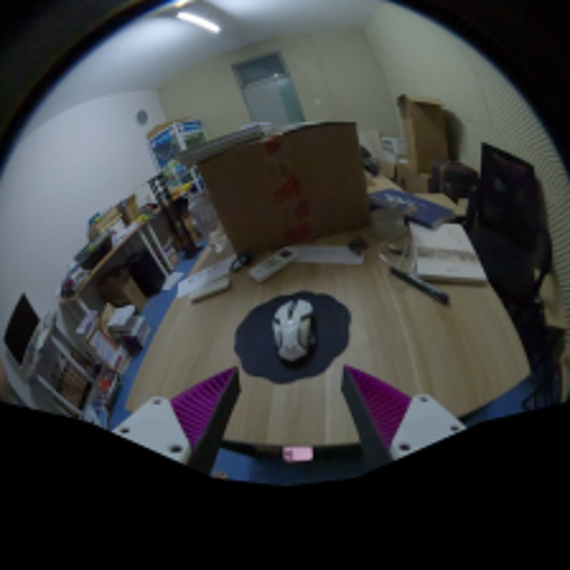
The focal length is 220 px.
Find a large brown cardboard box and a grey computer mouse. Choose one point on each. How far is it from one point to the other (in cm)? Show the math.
Large brown cardboard box: at (304, 181), depth ≈ 52.1 cm
Grey computer mouse: at (293, 324), depth ≈ 35.5 cm
Difference in the image plane ≈ 32.5 cm
Depth difference = 52.1 - 35.5 = 16.6 cm
Distance = √(difference in the image plane² + depth difference²) = √(32.5² + 16.6²) = 36.5 cm
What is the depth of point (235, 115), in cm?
292.7
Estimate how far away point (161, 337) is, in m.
0.483
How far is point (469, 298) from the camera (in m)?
0.315
